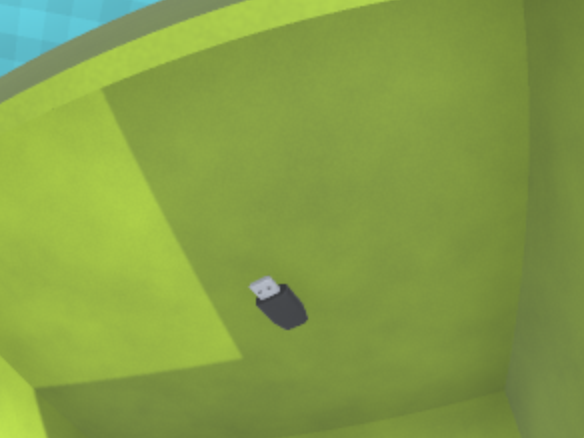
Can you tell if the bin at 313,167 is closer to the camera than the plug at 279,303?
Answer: yes
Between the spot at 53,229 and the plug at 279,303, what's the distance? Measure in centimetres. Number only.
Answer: 8.1
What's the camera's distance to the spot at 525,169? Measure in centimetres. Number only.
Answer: 13.0
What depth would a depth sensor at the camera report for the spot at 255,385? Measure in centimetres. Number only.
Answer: 18.9
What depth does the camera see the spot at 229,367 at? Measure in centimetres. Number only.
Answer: 18.1
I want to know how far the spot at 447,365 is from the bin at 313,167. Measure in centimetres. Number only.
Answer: 11.6
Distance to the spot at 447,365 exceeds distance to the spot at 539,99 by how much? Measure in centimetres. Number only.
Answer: 7.7
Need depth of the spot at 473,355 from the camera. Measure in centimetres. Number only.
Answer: 18.3
